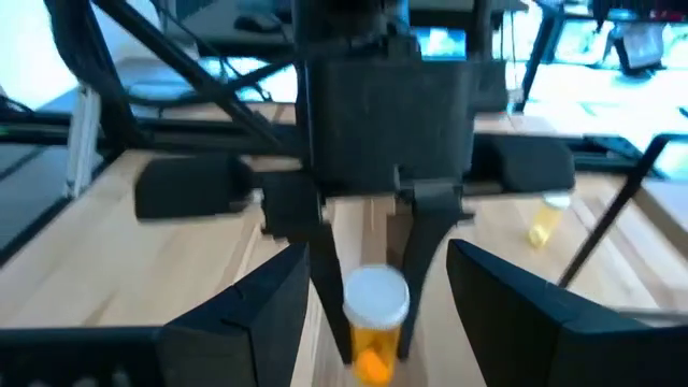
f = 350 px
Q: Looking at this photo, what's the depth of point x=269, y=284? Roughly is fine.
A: The depth is 8 cm.
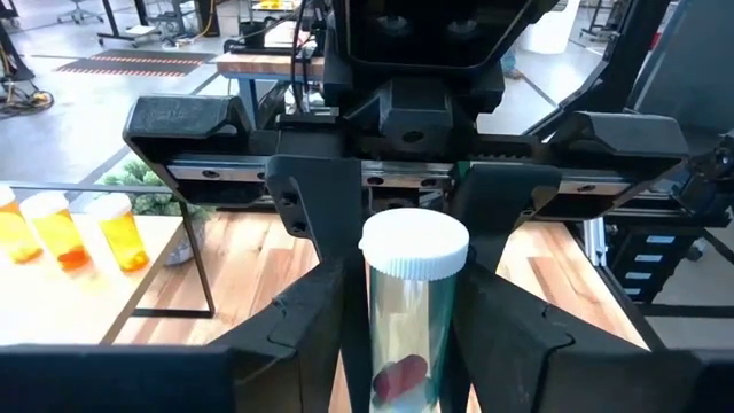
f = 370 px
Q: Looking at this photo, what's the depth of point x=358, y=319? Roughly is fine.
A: The depth is 10 cm.
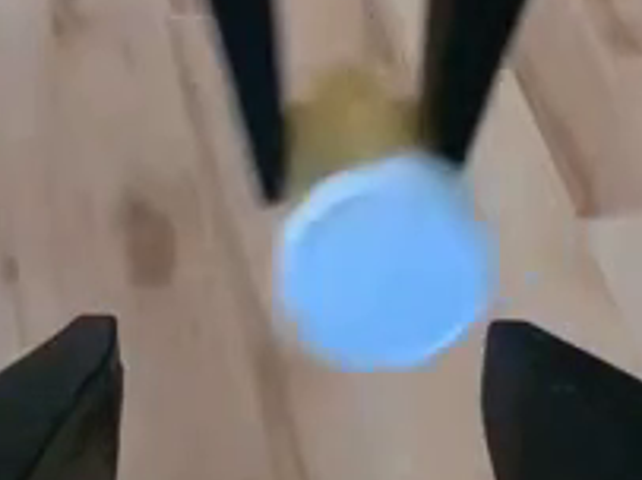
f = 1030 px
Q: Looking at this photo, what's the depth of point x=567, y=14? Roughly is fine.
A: The depth is 44 cm.
